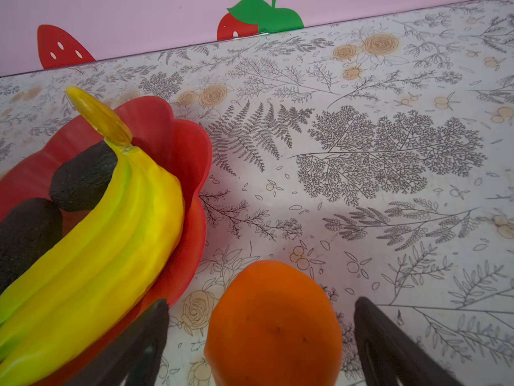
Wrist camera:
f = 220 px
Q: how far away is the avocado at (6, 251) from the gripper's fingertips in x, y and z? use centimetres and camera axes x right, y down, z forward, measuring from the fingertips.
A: (-20.6, -0.2, 8.1)
